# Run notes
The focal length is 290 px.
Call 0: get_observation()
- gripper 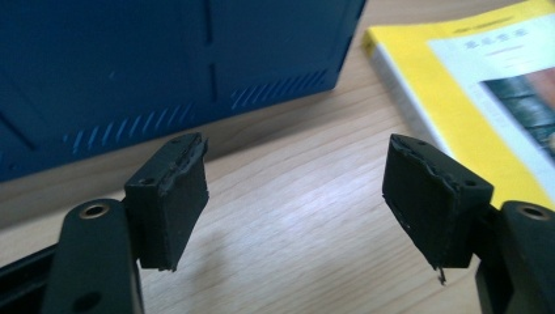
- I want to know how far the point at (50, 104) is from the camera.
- ~11.4 cm
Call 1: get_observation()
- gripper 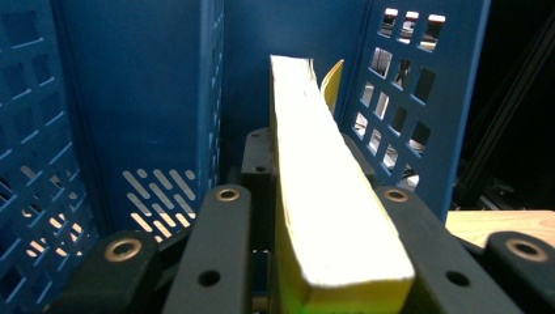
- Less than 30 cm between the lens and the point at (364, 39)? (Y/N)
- Y
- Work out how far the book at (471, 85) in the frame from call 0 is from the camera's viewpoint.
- ~18.8 cm
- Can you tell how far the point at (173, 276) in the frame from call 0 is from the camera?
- ~11.9 cm
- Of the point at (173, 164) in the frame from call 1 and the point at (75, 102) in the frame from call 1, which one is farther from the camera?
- The point at (173, 164) in the frame from call 1
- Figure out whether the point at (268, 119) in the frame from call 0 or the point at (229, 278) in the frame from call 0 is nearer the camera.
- The point at (229, 278) in the frame from call 0
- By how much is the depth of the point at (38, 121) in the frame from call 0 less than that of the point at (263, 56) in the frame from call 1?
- 5.4 cm
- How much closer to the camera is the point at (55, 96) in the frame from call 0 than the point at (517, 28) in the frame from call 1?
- 106.5 cm
